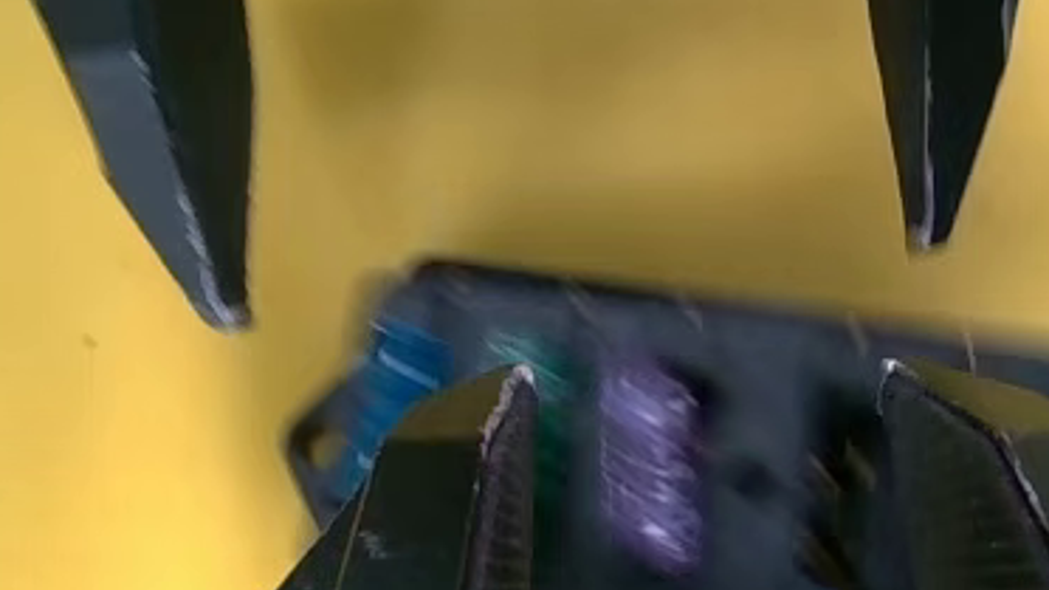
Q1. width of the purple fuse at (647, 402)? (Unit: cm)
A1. 1.0 centimetres

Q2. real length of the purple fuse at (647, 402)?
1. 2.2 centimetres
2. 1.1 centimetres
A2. 1.

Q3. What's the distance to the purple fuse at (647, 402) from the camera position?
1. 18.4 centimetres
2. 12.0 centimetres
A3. 2.

